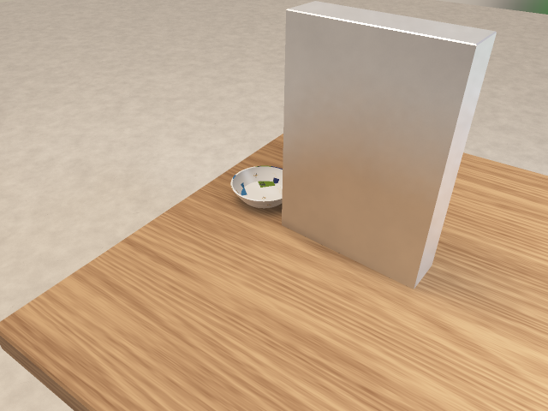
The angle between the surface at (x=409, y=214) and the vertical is 0°.
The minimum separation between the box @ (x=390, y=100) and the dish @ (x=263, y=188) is 1.3 cm.
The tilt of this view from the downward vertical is 55°.
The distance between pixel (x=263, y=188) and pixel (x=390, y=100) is 21.9 cm.
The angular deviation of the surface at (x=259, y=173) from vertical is 33°.
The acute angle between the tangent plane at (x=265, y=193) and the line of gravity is 90°.
